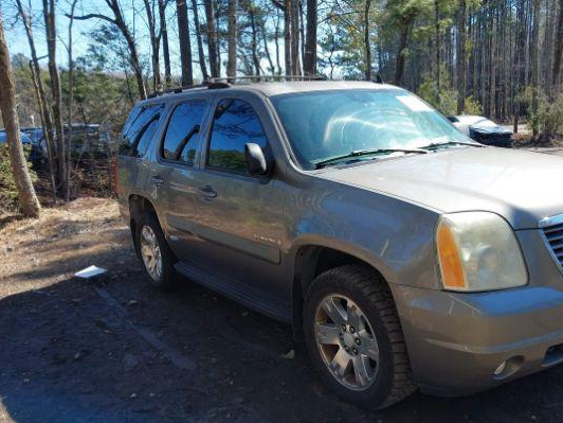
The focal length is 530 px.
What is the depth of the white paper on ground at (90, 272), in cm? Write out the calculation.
Edges: (74, 276), (106, 268)
Physical span: about 38.6 cm
Span in the image = sqrt((106 - 74)^2 + (276 - 268)^2) = 33 px
Depth = focal length * physical span / span in the image = 530 * 38.6 / 33 = 619.9 cm
